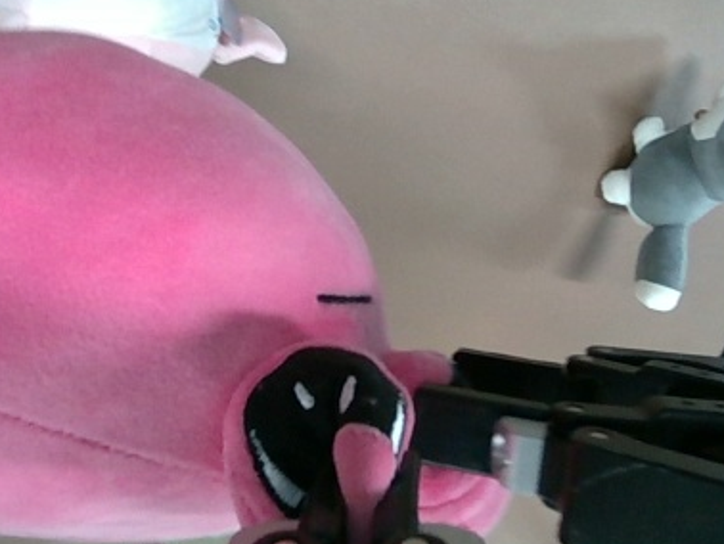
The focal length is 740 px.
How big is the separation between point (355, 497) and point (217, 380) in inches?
2.23

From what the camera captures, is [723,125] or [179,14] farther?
[723,125]

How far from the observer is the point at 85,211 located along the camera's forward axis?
17.9 centimetres

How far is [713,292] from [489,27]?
66.2 centimetres

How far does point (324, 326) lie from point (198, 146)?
0.181 ft

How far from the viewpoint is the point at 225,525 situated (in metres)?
0.191

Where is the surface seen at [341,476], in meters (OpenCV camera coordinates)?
(-0.004, 0.038, 0.143)

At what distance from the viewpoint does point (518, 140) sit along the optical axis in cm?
72.9

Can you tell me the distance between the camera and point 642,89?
78.7 centimetres

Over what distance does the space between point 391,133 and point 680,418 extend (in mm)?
486

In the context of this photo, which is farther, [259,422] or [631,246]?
[631,246]

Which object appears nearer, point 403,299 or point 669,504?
point 669,504

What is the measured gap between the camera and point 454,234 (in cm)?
74.8

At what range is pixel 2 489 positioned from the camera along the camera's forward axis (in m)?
0.175

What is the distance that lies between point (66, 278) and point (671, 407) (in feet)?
0.514

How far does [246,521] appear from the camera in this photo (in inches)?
6.18

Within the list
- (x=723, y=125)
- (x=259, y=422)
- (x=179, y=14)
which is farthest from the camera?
(x=723, y=125)

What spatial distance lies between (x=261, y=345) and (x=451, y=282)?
606 millimetres

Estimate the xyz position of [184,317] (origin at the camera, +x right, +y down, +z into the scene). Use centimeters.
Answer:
(-4.2, 1.1, 18.1)

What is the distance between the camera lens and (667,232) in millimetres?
805

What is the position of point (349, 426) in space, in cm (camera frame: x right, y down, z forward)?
(-0.2, 3.1, 15.2)

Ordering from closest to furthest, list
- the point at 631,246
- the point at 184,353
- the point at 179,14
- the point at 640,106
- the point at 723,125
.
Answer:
1. the point at 184,353
2. the point at 179,14
3. the point at 723,125
4. the point at 640,106
5. the point at 631,246

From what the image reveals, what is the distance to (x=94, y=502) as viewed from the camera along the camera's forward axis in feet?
0.590
